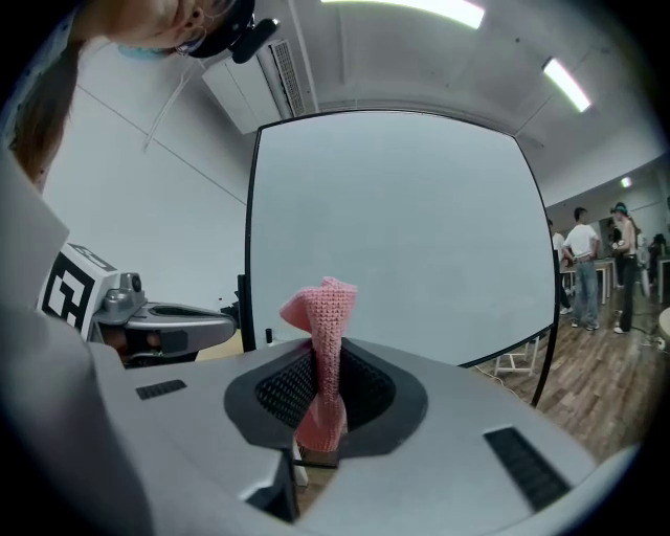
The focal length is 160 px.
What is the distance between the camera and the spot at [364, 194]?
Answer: 0.422 m
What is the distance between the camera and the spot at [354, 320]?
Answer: 0.399 m
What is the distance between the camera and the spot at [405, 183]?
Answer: 0.415 m
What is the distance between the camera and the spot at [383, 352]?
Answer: 0.078 m
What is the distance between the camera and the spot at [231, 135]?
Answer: 1.461 m
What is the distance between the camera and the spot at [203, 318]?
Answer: 0.121 m
